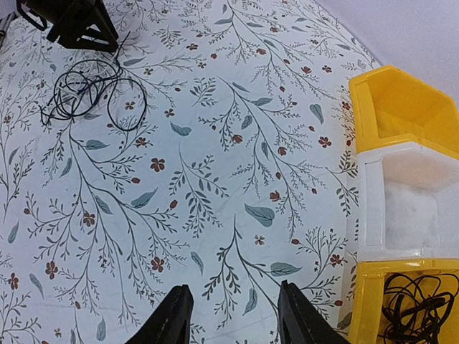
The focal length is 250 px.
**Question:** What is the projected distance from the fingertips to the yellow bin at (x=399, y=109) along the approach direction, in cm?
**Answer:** ~25.1 centimetres.

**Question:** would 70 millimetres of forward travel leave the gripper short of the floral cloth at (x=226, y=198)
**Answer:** Yes.

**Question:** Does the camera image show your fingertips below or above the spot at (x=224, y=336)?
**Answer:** Above.

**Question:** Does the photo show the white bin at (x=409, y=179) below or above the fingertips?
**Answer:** Above.

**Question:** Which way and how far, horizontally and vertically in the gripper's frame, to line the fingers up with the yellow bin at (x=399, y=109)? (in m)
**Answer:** 0.257 metres to the right and 0.042 metres up.

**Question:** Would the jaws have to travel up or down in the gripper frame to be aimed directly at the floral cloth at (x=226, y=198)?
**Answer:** Down.

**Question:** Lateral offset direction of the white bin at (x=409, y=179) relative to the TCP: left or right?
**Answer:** Right.

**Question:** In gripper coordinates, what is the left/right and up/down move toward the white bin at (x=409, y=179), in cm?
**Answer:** 23.0 centimetres to the right and 3.3 centimetres down.

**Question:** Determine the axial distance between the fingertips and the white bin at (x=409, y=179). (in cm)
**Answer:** ~16.5 centimetres.

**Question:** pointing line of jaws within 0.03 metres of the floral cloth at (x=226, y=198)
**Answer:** No.

